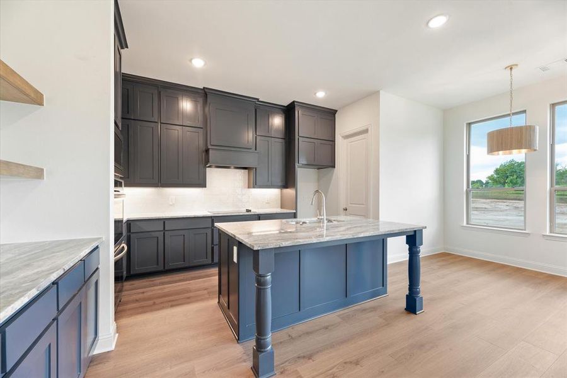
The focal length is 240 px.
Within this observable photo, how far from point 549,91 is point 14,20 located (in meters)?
6.20

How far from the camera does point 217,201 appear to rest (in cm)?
443

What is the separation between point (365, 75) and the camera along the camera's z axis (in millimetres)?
3490

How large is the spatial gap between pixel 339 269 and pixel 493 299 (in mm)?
1920

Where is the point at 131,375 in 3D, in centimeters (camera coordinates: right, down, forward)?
(-104, 127, 161)

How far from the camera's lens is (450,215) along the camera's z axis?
485 centimetres

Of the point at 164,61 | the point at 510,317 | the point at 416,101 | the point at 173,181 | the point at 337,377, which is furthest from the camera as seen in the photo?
the point at 416,101

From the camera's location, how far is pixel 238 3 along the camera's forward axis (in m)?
2.12

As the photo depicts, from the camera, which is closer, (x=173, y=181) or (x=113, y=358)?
(x=113, y=358)

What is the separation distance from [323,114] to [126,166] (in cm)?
364

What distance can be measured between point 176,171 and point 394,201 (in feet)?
12.2

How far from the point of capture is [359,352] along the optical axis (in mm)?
1861

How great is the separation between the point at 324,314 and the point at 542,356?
5.48 ft

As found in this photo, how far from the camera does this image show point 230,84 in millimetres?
3768

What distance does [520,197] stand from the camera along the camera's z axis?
3.96m

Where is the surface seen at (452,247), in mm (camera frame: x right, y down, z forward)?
(3443, 1199, 4809)

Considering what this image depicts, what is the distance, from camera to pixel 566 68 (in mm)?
3225

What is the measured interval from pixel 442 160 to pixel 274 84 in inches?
150

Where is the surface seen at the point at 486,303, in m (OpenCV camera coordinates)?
(2.27, 1.29, 2.64)

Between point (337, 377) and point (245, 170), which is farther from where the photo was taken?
point (245, 170)

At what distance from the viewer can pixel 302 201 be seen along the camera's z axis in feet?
17.3

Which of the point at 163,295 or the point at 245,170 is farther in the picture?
the point at 245,170

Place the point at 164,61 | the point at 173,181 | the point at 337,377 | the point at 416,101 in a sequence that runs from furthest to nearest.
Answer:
the point at 416,101, the point at 173,181, the point at 164,61, the point at 337,377
